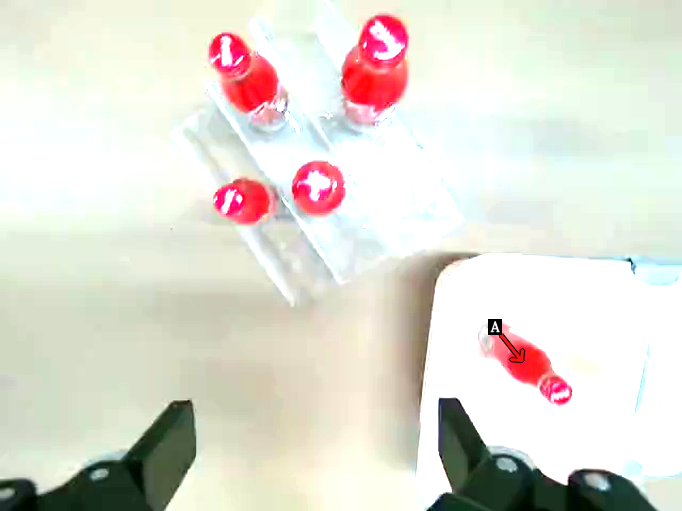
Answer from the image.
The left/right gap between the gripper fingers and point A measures 22.0cm right.
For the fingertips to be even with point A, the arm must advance 32.3cm.
